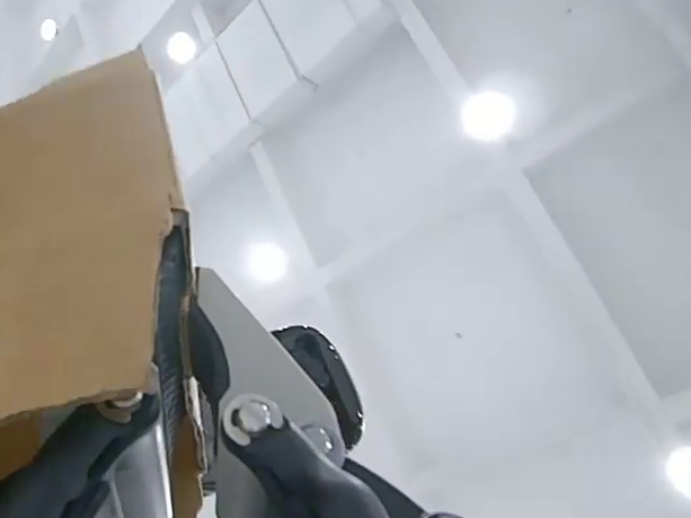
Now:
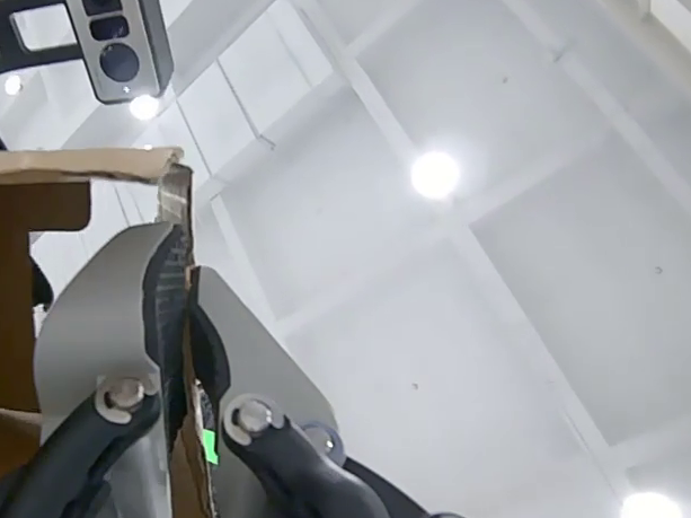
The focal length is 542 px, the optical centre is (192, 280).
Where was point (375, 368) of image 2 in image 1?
[418, 317]
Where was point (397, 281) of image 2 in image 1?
[443, 229]
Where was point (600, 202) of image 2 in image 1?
[666, 145]
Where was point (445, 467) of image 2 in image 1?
[487, 417]
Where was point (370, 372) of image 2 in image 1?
[412, 322]
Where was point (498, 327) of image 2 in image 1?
[549, 277]
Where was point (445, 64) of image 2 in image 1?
out of view
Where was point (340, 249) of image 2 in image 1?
[385, 196]
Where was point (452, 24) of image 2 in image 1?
out of view
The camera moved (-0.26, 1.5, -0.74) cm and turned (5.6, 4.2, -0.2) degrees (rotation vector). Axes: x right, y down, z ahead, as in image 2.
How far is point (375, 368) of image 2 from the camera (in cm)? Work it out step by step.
Match in image 1: (418, 317)
Lens distortion: small
With the camera's turn undone = (418, 317) rotated by (-5.6, -4.2, 0.2) degrees = (375, 370)
Disparity in y = 370 - 368 = 2 px, too small to triangulate
Depth by eye: about 513.8 cm
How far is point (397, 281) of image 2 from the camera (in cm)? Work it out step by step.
Match in image 1: (443, 229)
Lens distortion: small
With the camera's turn undone = (443, 229) rotated by (-5.6, -4.2, 0.2) degrees = (395, 284)
Disparity in y = 284 - 281 = 3 px, too small to triangulate
Depth by eye: about 507.0 cm
